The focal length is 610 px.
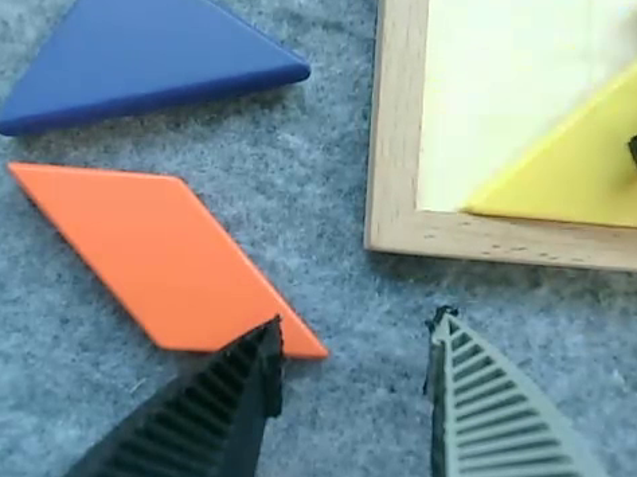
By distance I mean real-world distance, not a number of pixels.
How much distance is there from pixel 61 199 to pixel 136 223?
15mm

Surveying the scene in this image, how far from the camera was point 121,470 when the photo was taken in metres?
0.08

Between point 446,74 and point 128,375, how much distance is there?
95 mm

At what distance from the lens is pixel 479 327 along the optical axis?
135 mm

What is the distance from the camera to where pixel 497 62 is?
0.14 m

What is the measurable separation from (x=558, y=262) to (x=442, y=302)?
0.084ft

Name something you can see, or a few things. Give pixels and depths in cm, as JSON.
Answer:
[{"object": "dark blue triangle", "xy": [144, 49], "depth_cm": 12.4}, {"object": "orange parallelogram", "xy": [163, 258], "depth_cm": 12.2}]

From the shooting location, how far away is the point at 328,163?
0.14 m

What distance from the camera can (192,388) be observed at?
0.327 ft

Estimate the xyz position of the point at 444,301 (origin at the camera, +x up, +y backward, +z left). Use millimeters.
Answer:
(-14, -135, -28)

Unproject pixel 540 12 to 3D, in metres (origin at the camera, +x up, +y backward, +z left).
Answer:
(0.051, -0.140, -0.051)

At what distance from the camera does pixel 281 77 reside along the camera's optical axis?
0.419ft

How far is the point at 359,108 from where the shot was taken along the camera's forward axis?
0.448 ft

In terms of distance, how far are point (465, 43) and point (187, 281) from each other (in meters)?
0.08

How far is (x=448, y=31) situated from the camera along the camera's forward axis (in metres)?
0.14
